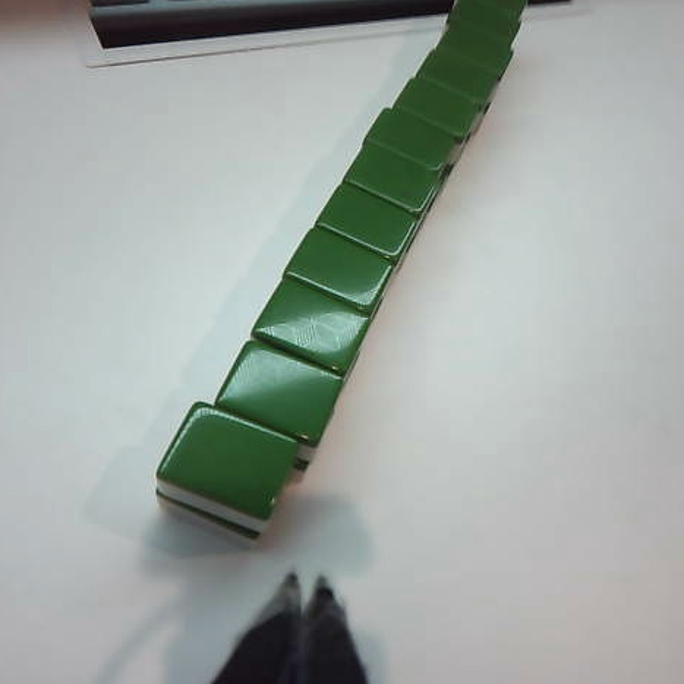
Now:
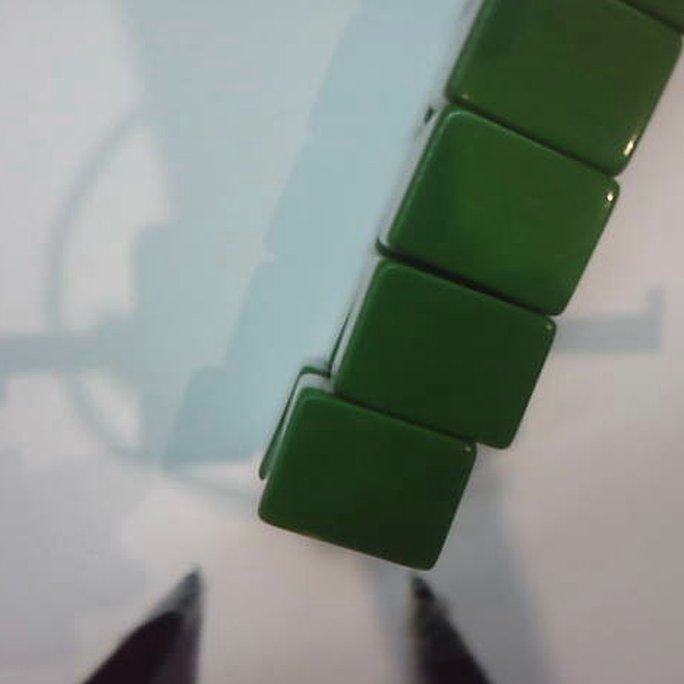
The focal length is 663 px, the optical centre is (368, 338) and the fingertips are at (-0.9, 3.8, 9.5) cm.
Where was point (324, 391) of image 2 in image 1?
[208, 404]
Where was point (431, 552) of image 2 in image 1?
[267, 504]
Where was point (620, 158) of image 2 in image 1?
[367, 303]
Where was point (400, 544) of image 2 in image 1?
[247, 498]
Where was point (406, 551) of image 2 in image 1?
[250, 504]
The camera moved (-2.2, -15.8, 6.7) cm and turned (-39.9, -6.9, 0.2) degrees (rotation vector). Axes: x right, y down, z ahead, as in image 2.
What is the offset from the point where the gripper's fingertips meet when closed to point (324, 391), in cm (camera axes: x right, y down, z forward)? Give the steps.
Match in image 1: (208, 404)
Lens distortion: small
Corrected for the turn = (208, 404) rotated by (39.9, 6.9, -0.2) degrees = (270, -108)
Parallax in y = -108 - 391 = -499 px
Pixels from centre = -108 - 338 = -446 px
Depth = (focal length * move down - pixels from centre * move ahead) / parallax = (663 * (-15.8) - (-446) * 6.7) / (-499) = (-10475.4 - (-2988.2)) / (-499) = -7487.2 / (-499) = 15.0 cm
Right of the camera = (x - centre x) * depth / focal length = (324 - 368) * 15.0 / 663 = -1.0 cm
Down from the camera = (y - centre y) * depth / focal length = (391 - 338) * 15.0 / 663 = 1.2 cm
Offset = (right, down, depth) - fingertips = (-1.0, 1.2, 15.0) - (-0.9, 3.8, 9.5) = (-0.1, -2.6, 5.5) cm
Between the fingers? no
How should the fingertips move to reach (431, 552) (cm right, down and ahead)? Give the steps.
Match in image 1: (267, 504)
Lens distortion: small
Corrected for the turn = (267, 504) rotated by (39.9, 6.9, -0.2) degrees = (346, 17)
Parallax in y = 17 - 552 = -535 px
Pixels from centre = 17 - 338 = -321 px
Depth = (focal length * move down - pixels from centre * move ahead) / parallax = (663 * (-15.8) - (-321) * 6.7) / (-535) = (-10475.4 - (-2150.7)) / (-535) = -8324.7 / (-535) = 15.6 cm
Right of the camera = (x - centre x) * depth / focal length = (431 - 368) * 15.6 / 663 = 1.5 cm
Down from the camera = (y - centre y) * depth / focal length = (552 - 338) * 15.6 / 663 = 5.0 cm
Offset = (right, down, depth) - fingertips = (1.5, 5.0, 15.6) - (-0.9, 3.8, 9.5) = (2.4, 1.2, 6.1) cm
Between the fingers? no
